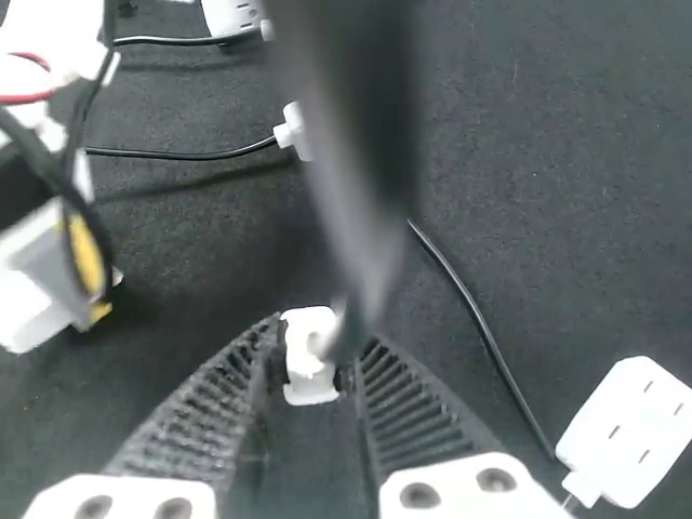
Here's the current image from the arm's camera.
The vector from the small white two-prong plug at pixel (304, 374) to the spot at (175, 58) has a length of 22.8 centimeters.
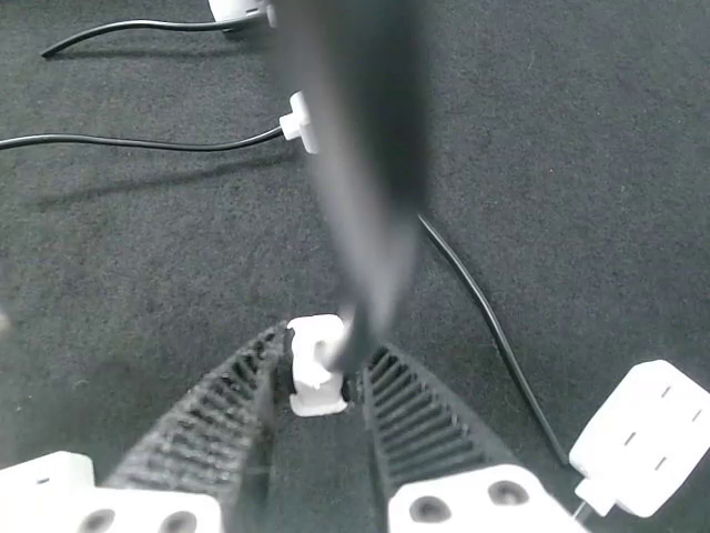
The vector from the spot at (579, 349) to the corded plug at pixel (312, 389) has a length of 13.2 centimeters.
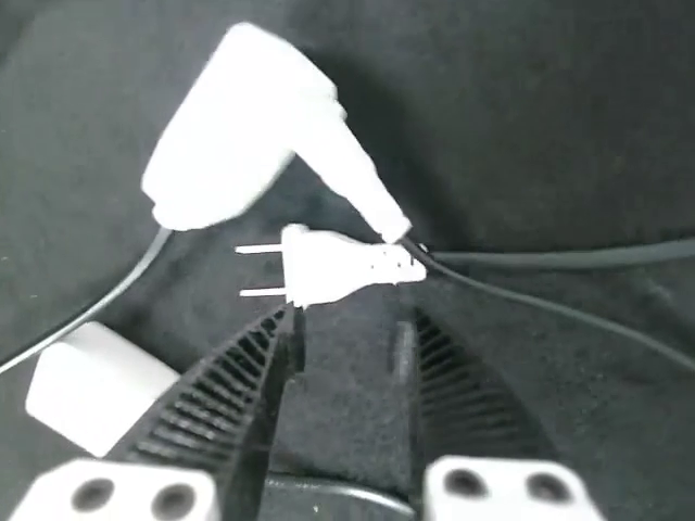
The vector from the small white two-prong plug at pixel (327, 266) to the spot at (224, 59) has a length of 5.9 centimeters.
